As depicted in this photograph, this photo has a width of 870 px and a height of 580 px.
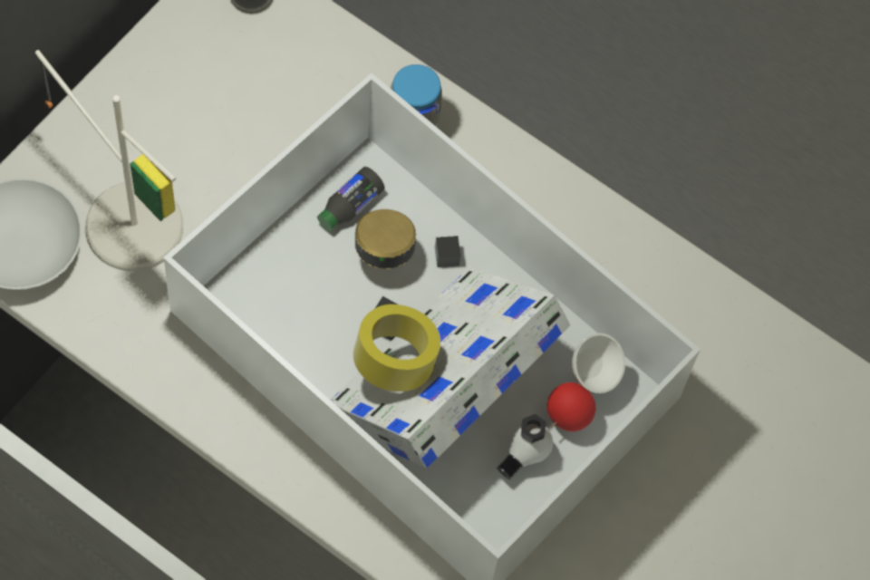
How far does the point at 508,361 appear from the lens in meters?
2.859

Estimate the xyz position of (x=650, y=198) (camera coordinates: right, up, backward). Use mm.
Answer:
(405, 171, -4069)

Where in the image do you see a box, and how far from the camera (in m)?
[466,367], 2.846 m

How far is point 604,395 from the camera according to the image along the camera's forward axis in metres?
3.002

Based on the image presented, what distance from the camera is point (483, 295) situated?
2956 millimetres

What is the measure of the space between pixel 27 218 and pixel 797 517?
115.4 centimetres

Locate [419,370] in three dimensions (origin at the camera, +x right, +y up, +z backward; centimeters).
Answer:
(-2.1, -10.4, -281.6)

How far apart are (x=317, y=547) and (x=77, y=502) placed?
1.468 meters

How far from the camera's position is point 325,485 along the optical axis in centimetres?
292.5

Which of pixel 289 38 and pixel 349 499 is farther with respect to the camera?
pixel 289 38

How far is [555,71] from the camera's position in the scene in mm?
4176

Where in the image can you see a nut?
[536, 421]

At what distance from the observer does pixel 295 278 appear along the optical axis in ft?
10.006

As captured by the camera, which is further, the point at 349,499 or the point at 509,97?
the point at 509,97

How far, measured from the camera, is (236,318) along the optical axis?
2836 mm

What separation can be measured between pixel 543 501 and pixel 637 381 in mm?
226

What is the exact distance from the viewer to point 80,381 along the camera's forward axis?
3845 mm

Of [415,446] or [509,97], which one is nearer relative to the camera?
[415,446]

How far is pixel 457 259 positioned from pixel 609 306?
24.0 cm
